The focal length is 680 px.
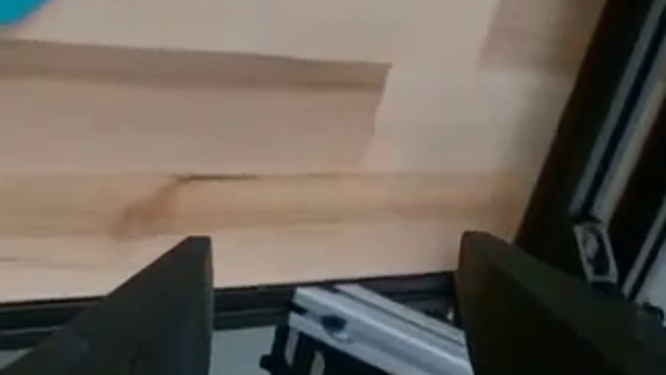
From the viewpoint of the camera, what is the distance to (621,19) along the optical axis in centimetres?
26.9

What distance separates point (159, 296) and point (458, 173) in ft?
0.719

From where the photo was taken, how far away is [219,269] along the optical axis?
0.258m

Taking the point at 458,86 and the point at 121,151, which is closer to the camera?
the point at 121,151

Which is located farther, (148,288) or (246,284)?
(246,284)

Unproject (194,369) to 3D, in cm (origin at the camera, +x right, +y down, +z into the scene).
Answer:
(-1.8, 2.4, 8.9)

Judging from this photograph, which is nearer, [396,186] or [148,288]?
[148,288]

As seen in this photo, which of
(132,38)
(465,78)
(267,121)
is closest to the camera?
(132,38)

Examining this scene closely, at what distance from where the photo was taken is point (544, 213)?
30.7 centimetres

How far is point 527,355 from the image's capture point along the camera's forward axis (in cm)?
8.4

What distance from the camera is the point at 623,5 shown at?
10.54 inches

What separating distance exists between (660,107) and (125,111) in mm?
227

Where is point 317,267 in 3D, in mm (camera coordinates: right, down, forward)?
(-7, 32, 279)

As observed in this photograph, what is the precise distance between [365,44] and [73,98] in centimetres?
10.0

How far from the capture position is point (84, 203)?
0.220m

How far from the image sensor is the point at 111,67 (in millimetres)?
201

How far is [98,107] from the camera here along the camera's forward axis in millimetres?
206

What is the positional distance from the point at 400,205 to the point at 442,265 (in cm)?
4.5

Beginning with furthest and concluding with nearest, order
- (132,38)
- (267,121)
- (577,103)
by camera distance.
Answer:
(577,103)
(267,121)
(132,38)

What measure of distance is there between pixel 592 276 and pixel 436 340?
0.240 ft

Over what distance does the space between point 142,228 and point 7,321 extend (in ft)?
0.188

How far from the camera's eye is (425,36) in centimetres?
24.5

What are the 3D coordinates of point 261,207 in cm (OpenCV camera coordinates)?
(-2.7, 0.7, 25.2)
